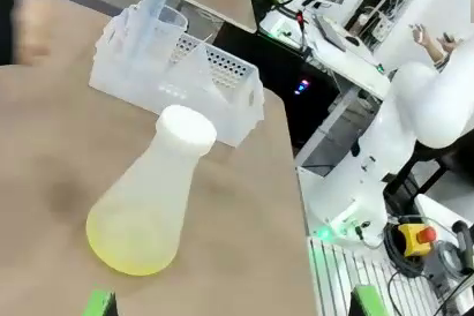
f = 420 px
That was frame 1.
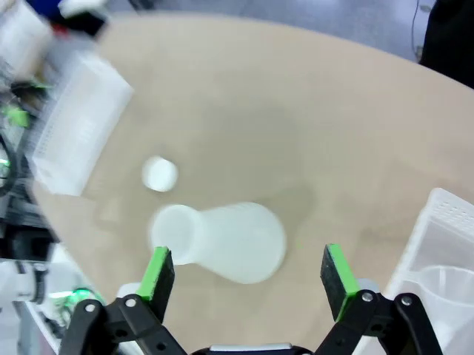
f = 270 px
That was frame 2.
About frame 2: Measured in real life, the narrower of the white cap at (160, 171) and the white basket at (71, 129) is the white cap.
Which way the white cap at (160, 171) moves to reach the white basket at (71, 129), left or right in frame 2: left.
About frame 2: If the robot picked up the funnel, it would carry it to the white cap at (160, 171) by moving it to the left in the frame.
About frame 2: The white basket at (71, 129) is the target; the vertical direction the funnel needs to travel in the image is up.
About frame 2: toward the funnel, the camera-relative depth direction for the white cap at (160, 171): closer
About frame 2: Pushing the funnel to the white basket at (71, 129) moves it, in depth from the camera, farther
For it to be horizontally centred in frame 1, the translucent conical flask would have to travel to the right.
